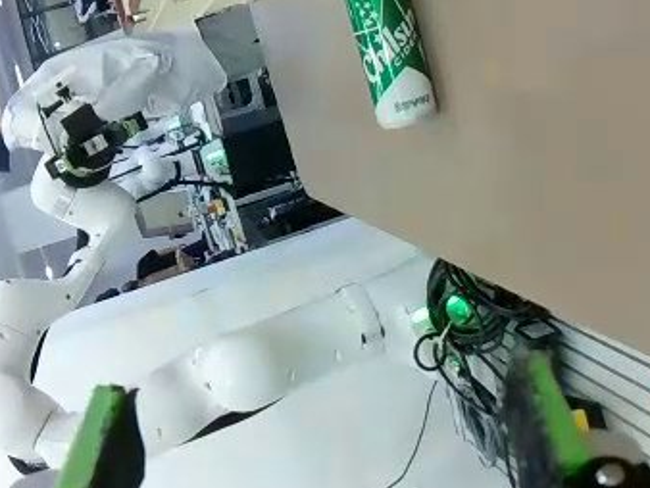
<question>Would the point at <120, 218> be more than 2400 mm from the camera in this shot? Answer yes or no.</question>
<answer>No.</answer>
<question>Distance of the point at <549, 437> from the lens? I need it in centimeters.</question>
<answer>11.0 cm.</answer>
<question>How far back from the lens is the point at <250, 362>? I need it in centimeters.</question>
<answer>91.5 cm.</answer>
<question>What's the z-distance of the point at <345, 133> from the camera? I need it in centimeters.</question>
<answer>82.6 cm.</answer>
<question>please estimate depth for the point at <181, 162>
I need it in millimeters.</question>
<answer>3158 mm.</answer>
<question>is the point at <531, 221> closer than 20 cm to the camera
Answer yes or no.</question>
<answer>No.</answer>
